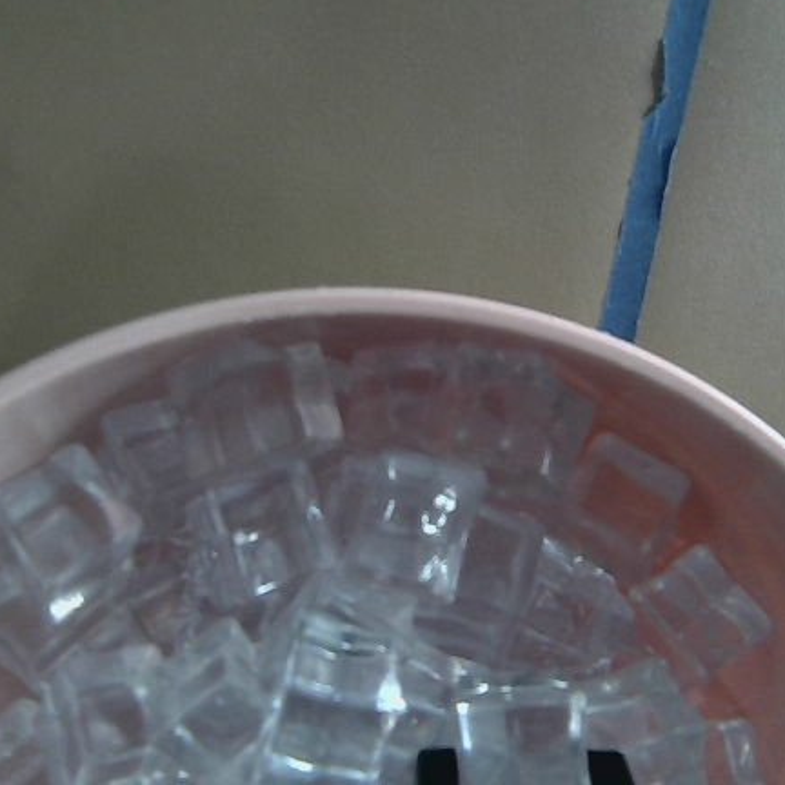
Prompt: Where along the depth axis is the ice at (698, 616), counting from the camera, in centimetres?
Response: About 18.0 cm

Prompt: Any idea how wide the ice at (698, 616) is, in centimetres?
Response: About 2.3 cm

